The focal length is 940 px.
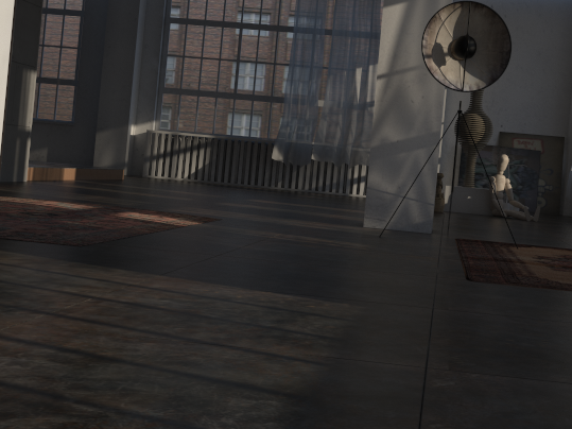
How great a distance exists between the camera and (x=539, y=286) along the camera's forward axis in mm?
4566

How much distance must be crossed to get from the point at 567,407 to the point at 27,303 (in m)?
1.66

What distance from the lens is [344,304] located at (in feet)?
11.3

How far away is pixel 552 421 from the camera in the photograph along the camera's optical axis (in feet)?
6.54

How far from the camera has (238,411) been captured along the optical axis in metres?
1.89

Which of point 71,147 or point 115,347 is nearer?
point 115,347

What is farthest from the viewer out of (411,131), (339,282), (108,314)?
(411,131)

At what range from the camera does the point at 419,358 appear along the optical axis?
2560 mm

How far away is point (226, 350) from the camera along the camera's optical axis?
2.47 metres

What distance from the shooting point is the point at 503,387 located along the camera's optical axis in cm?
228

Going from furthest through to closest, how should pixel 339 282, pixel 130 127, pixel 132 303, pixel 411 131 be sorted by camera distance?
pixel 130 127
pixel 411 131
pixel 339 282
pixel 132 303

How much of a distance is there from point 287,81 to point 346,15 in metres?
1.60

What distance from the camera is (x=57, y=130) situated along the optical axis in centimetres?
1793

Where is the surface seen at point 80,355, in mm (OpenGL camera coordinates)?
(-484, -331, -2293)

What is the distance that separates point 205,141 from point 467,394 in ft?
49.8

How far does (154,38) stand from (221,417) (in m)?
16.3

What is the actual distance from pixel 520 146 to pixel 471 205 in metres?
3.66

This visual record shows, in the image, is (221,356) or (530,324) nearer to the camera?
(221,356)

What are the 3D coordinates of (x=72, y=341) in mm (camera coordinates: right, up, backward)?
(-535, -318, -2443)

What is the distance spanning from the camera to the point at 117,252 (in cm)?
457

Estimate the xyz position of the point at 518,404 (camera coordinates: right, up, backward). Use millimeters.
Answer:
(527, -429, -2123)

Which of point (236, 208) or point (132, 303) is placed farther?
point (236, 208)

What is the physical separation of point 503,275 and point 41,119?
567 inches
